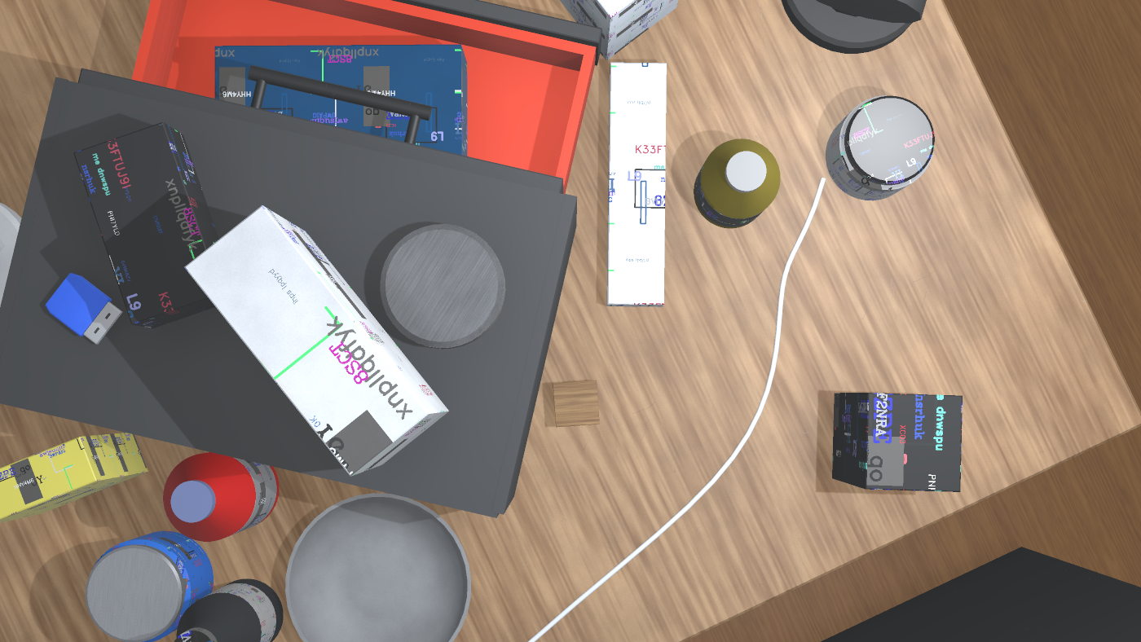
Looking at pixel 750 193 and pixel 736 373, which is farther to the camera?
pixel 736 373

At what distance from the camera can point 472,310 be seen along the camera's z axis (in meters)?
1.36

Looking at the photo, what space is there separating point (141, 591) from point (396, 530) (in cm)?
22.0

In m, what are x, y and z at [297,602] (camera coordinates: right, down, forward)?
(-0.219, 0.226, 1.604)

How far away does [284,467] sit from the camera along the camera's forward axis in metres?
1.39

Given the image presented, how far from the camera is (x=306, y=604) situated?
161.1 cm

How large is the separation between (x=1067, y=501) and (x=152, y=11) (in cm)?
141.3

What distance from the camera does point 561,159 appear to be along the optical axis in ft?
5.08

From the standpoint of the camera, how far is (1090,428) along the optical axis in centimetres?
163.6

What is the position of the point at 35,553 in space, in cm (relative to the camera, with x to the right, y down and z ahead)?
(-43.8, 19.0, 163.3)

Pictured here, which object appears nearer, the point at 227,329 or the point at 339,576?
the point at 227,329

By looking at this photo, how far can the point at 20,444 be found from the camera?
1.64 meters

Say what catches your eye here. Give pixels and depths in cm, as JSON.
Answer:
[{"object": "box", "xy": [636, 184], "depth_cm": 160.4}]

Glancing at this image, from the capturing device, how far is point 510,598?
1.63 m

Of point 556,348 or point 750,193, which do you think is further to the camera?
point 556,348

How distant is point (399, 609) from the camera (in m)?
1.63

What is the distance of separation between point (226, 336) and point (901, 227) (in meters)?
0.58

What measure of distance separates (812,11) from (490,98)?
0.27 meters
